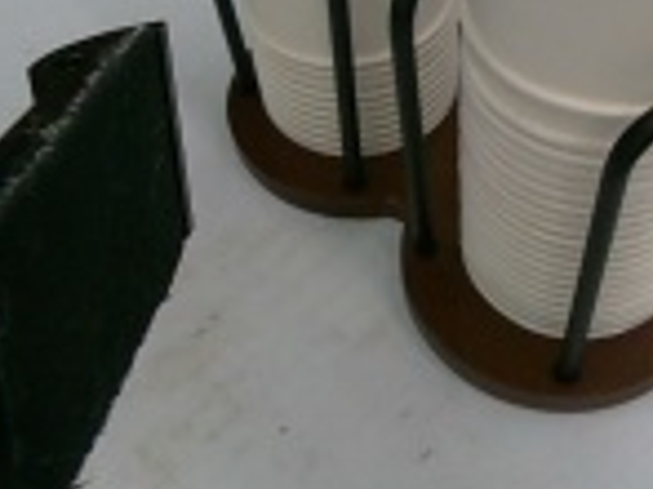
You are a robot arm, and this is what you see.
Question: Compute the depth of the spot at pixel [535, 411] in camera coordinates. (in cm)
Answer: Roughly 30.3cm

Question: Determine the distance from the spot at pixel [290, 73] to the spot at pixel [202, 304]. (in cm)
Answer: Roughly 8.4cm

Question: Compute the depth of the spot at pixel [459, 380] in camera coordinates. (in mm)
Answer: Roughly 312mm

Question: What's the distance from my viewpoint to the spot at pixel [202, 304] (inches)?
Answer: Roughly 13.4in

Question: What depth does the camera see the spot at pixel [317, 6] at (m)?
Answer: Roughly 0.299m

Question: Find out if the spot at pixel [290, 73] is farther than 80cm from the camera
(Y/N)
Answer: N

